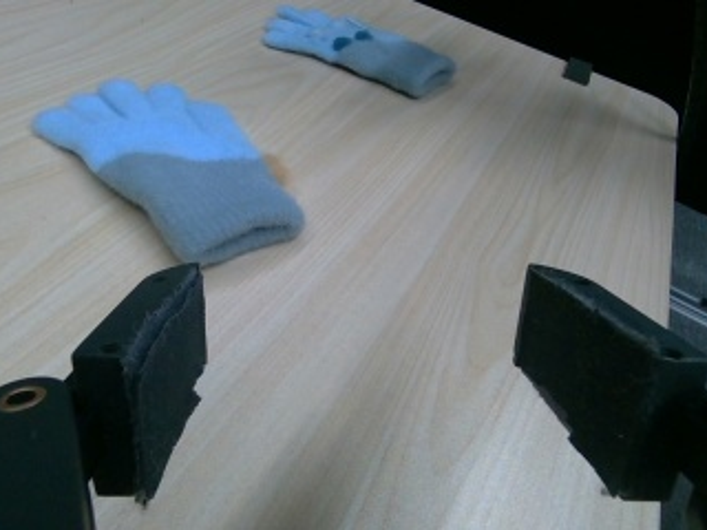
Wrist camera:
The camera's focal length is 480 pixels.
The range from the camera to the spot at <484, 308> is 0.20 m.
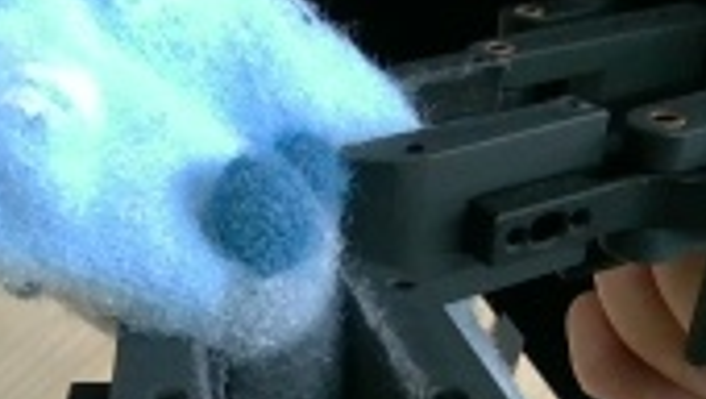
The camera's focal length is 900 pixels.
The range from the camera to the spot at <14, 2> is 0.08 m.
